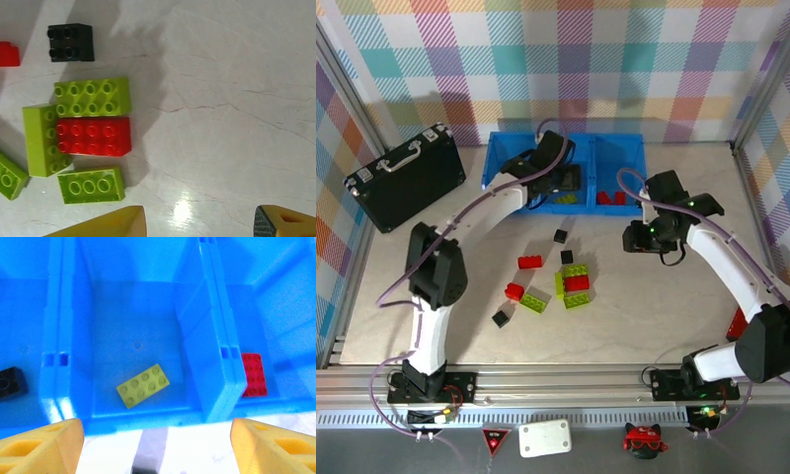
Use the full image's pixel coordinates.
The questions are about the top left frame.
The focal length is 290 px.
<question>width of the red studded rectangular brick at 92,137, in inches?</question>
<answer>~1.3 inches</answer>
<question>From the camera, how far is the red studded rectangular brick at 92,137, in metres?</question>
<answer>~0.255 metres</answer>
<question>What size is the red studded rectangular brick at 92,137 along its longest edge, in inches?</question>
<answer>~2.6 inches</answer>
